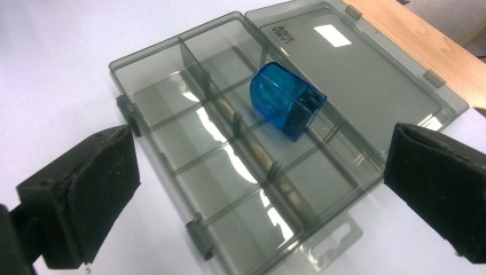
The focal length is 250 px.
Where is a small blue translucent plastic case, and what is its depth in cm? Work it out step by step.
Position in the image: (288, 100)
Edges: (254, 76), (312, 120)
Size in the image = √((312 - 254)² + (120 - 76)²) = 73 px
Actual size ≈ 5.7 cm
Depth = focal length × actual size / size in the image = 250 × 5.7 / 73 = 19.5 cm
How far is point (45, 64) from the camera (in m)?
0.253
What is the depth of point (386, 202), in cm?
20.7
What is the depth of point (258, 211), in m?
0.197
